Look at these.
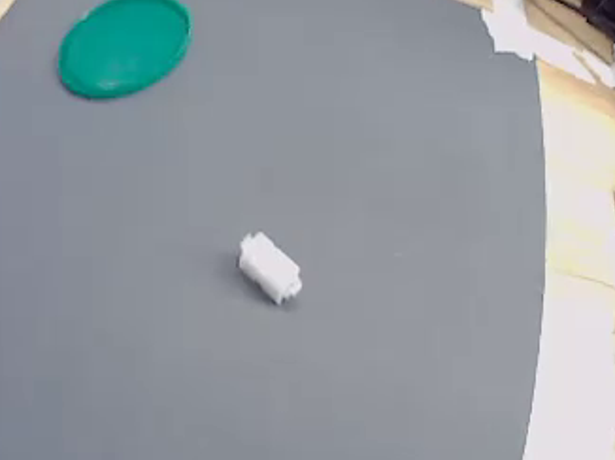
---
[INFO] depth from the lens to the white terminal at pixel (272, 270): 21.5 centimetres
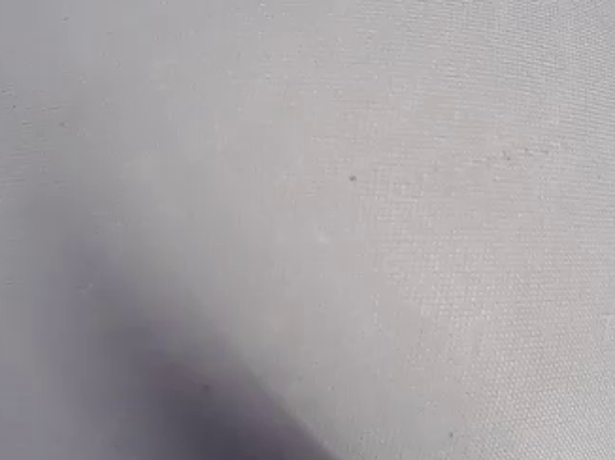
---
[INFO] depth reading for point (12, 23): 8.2 centimetres
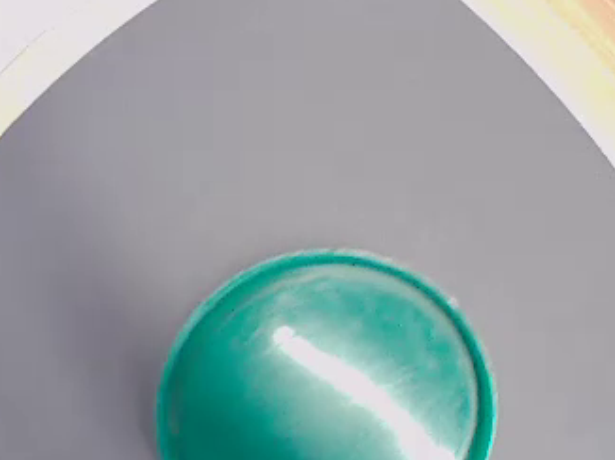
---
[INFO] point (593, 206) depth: 14.3 centimetres
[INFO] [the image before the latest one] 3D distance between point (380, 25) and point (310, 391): 6.0 centimetres
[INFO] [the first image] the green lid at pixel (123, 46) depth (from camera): 27.1 centimetres
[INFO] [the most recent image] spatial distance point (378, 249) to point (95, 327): 7.9 centimetres
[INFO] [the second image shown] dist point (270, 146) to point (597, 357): 6.6 centimetres
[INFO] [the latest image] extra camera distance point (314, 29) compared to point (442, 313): 2.3 centimetres
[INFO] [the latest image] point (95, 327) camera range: 13.2 centimetres
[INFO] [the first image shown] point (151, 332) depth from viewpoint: 21.6 centimetres
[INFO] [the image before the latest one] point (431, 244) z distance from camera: 8.0 centimetres
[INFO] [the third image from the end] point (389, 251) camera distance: 24.6 centimetres
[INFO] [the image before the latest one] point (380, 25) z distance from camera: 8.2 centimetres
